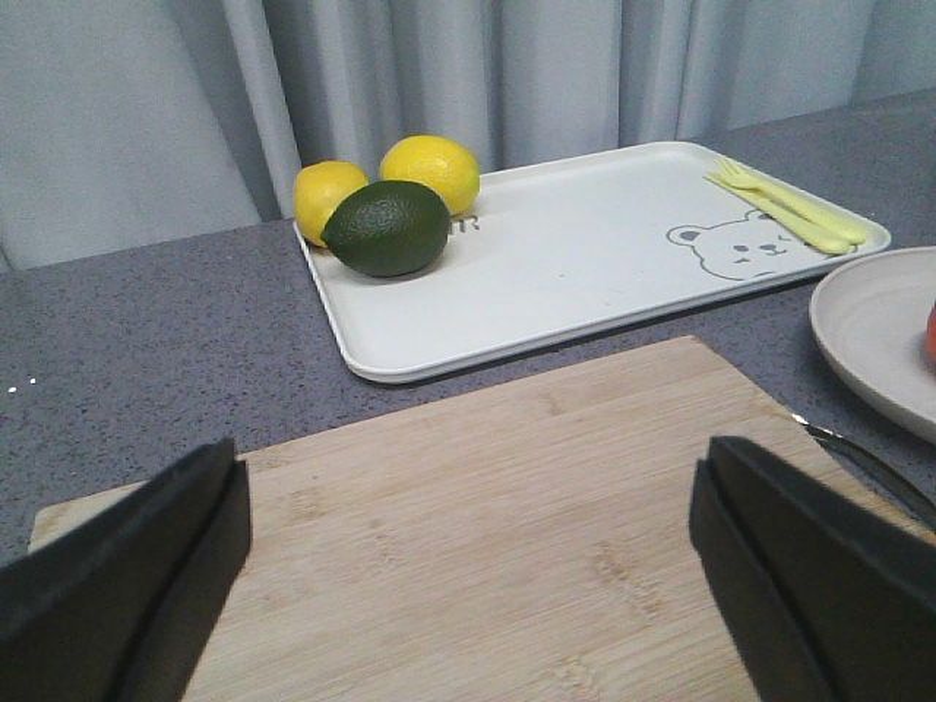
The width across the green lime seen at (388, 230) works out to 3.2 in.
The distance from the white tray seen at (587, 244) to the green lime seen at (388, 230) is 6.0 in.
